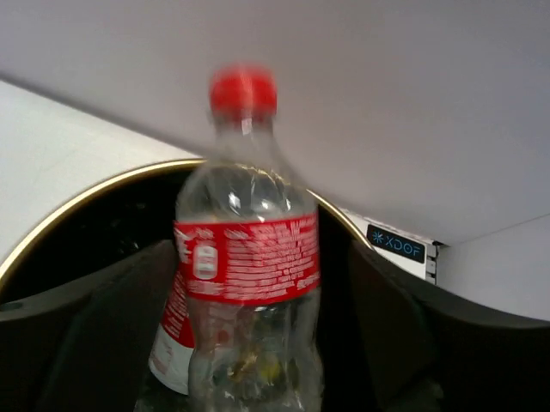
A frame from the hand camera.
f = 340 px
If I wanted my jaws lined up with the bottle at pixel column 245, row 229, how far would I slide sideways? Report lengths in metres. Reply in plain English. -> Approximately 0.006 metres to the left.
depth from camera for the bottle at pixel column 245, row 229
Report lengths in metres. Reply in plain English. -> Roughly 0.136 metres from the viewpoint.
